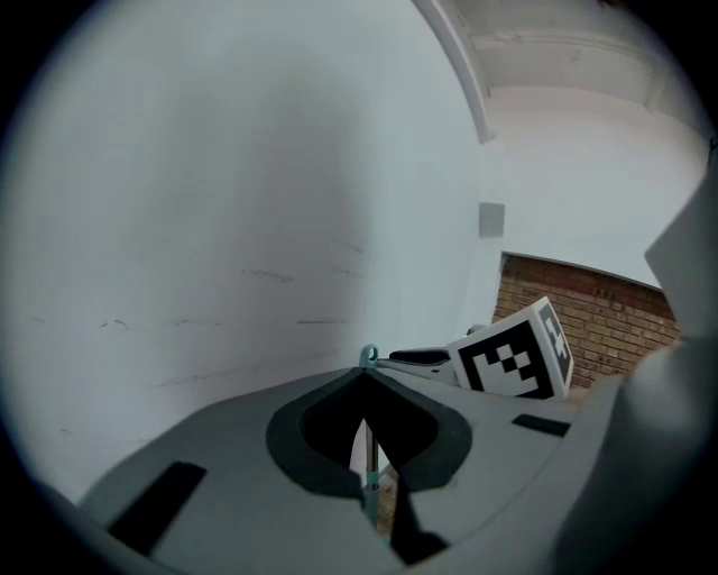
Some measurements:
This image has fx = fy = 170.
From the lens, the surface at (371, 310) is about 9.8 in away.
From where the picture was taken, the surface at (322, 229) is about 6.4 in away.
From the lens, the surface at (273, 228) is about 5.1 in away.
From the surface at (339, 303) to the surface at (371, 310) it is 2.6 in.
